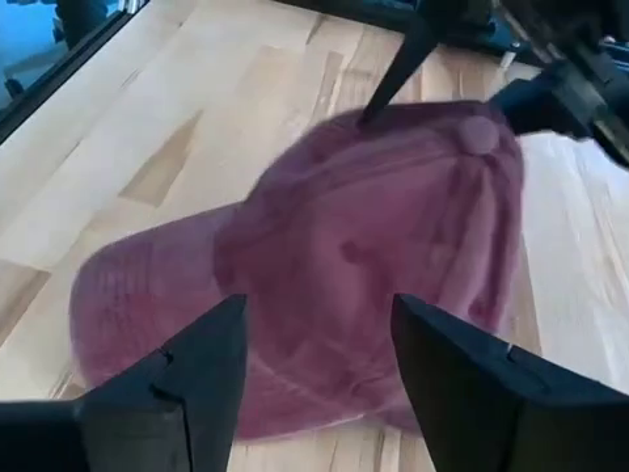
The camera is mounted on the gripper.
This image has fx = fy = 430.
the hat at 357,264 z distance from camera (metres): 0.182
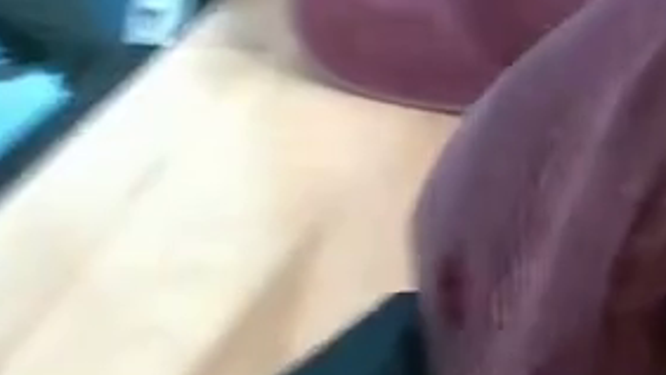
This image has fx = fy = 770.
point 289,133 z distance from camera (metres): 0.333
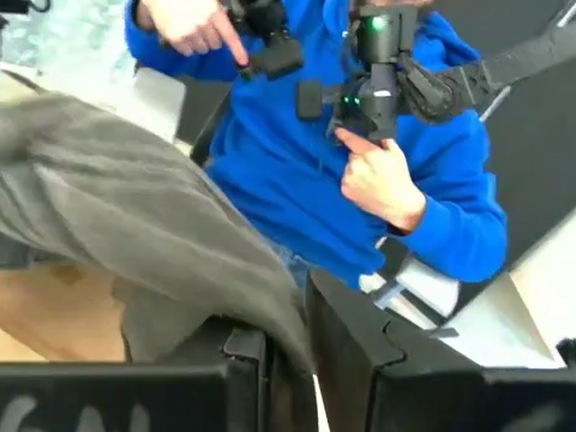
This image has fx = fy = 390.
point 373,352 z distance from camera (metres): 0.064
